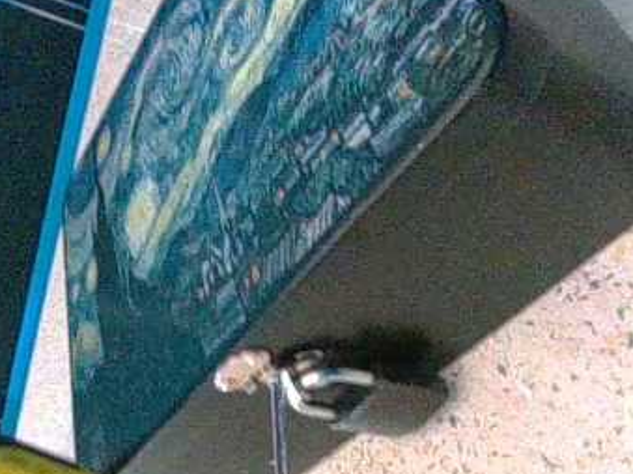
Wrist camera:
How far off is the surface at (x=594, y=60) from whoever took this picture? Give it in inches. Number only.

6.9

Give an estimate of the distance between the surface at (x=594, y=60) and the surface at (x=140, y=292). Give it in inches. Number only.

6.8

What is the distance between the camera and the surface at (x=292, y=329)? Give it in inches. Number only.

8.0

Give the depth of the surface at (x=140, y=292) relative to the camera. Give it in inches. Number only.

10.7

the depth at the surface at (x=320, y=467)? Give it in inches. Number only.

11.8

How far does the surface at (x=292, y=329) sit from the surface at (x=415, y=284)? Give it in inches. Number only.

1.4

